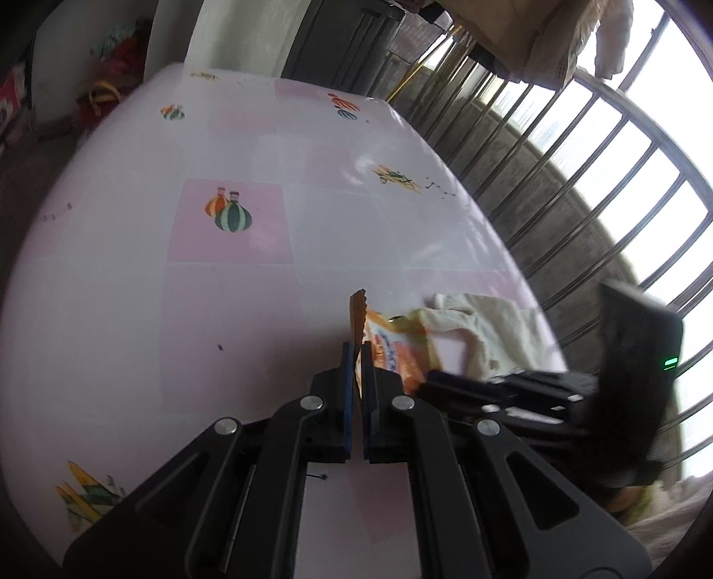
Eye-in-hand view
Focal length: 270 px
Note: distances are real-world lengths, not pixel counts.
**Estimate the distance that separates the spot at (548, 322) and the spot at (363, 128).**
1000 mm

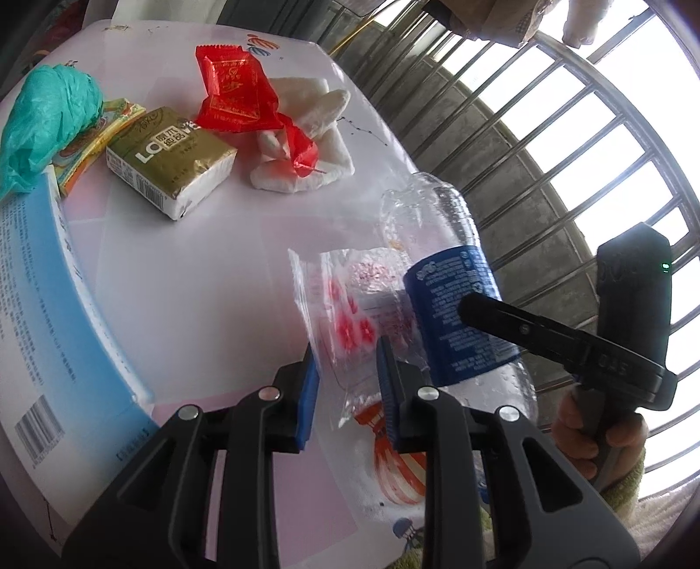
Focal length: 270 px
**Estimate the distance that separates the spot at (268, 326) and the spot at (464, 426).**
98 mm

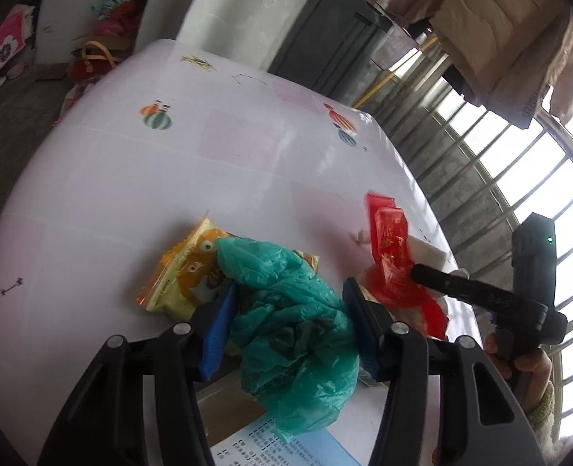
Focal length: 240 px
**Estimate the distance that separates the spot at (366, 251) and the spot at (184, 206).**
176 mm

